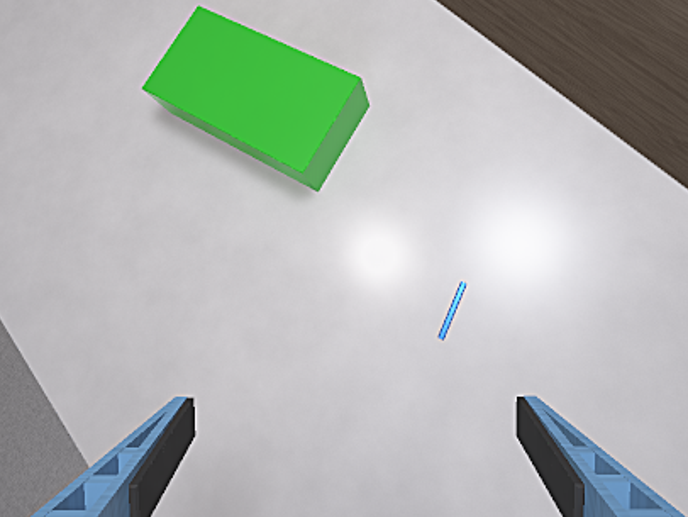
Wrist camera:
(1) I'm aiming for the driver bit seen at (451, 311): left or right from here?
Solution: Looks like right.
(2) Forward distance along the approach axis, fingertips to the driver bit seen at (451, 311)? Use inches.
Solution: The driver bit seen at (451, 311) is 9.7 inches ahead.
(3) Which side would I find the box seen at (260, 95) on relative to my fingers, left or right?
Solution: Going by the photo, left.
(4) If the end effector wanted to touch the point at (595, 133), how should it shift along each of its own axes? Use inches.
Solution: To get to the point at (595, 133): 7.9 inches right, 3.6 inches up and 11.1 inches forward.
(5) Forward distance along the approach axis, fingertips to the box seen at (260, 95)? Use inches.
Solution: I'd say 11.3 inches.
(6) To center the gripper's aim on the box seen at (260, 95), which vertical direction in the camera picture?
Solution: Go up.
